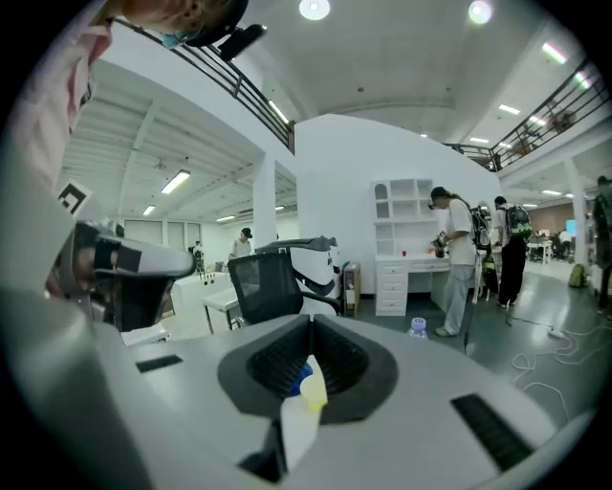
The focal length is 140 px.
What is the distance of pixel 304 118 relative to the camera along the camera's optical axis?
140.39 inches

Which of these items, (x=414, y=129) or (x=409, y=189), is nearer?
(x=409, y=189)

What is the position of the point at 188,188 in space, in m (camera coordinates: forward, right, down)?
(2.716, -2.974, -1.330)

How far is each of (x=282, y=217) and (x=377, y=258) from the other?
3.995 m

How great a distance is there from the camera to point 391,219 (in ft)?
6.089

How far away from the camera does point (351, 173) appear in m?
2.213

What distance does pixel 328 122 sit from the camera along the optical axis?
7.577 ft

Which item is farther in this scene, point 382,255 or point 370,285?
point 370,285

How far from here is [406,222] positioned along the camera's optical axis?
1.847m

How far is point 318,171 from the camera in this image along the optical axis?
242.0 cm

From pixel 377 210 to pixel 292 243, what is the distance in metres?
1.432

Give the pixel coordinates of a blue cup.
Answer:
(300, 376)

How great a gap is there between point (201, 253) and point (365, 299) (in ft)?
19.443

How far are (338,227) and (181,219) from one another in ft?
19.142

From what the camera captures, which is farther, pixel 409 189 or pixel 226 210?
pixel 226 210

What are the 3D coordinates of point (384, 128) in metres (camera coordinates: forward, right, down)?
(1.959, 1.275, -2.003)

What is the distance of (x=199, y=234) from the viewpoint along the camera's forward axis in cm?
492.5

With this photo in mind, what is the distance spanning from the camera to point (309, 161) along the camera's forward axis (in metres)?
2.481

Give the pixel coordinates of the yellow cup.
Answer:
[312, 393]
